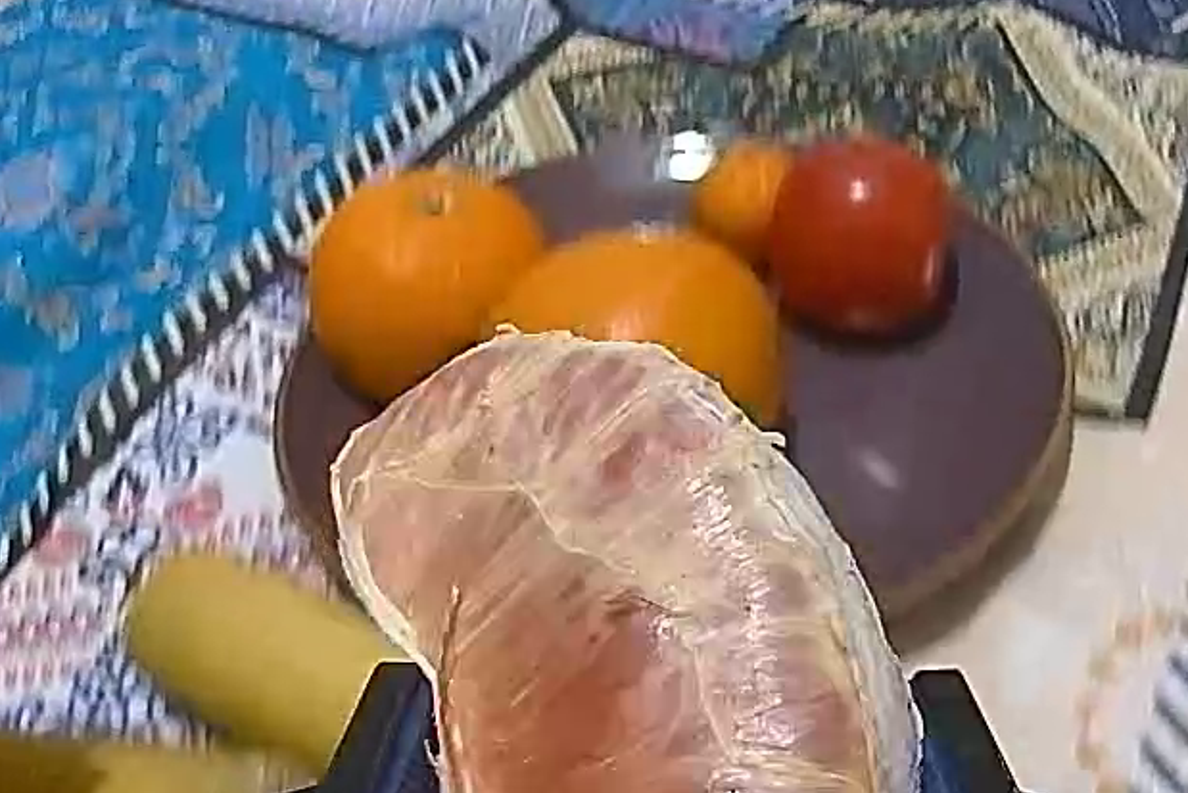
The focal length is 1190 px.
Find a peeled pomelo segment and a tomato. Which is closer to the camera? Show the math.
Peeled pomelo segment: pixel (676, 732), depth ≈ 9.9 cm
Tomato: pixel (858, 239), depth ≈ 28.4 cm
Depths: 9.9 < 28.4
Closer to the camera: peeled pomelo segment
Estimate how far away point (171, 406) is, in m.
0.310
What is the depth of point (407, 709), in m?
0.109
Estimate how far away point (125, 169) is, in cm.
37.4
